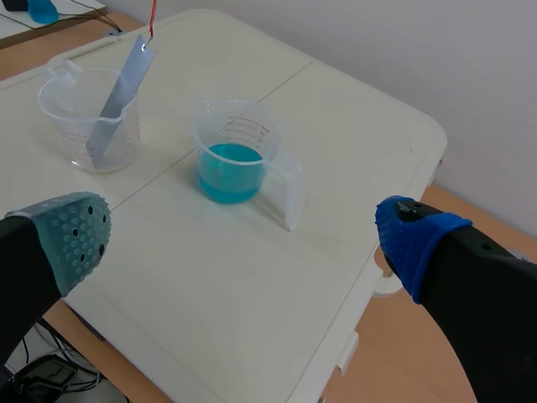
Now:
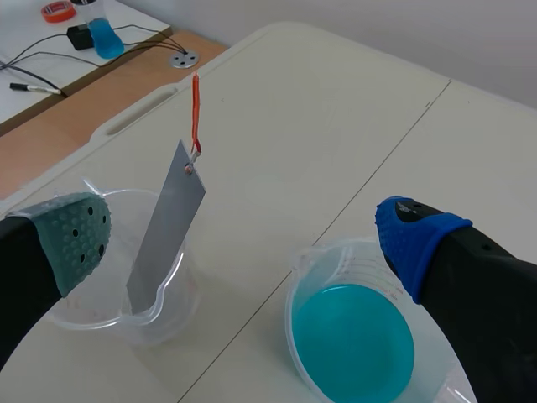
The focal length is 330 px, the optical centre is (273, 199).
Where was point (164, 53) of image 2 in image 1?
[100, 27]
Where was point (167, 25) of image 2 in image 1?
[103, 5]
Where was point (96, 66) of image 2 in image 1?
[30, 28]
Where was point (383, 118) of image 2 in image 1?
[269, 75]
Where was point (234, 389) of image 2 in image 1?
[160, 198]
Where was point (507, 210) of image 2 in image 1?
[334, 127]
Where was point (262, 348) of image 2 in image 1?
[179, 180]
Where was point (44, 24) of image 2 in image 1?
out of view
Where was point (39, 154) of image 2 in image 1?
out of view
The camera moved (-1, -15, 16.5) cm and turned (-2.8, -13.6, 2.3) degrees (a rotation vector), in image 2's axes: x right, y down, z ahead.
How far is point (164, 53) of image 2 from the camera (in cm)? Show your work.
In image 1: (100, 27)
Lens distortion: small
Corrected for the turn = (100, 27) rotated by (2.8, 13.6, -2.3) degrees = (181, 28)
Shift in y = 28 - 53 = -25 px
Pixels from centre = 28 - 199 = -171 px
Depth = (focal length * move down - pixels from centre * move ahead) / shift = (330 * (-15) - (-171) * 16.5) / (-25) = (-4950 - (-2821.5)) / (-25) = -2128.5 / (-25) = 85.1 cm
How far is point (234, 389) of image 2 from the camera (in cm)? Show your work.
In image 1: (160, 198)
Lens distortion: small
Corrected for the turn = (160, 198) rotated by (2.8, 13.6, -2.3) degrees = (242, 185)
Shift in y = 185 - 389 = -204 px
Pixels from centre = 185 - 199 = -14 px
Depth = (focal length * move down - pixels from centre * move ahead) / shift = (330 * (-15) - (-14) * 16.5) / (-204) = (-4950 - (-231)) / (-204) = -4719 / (-204) = 23.1 cm
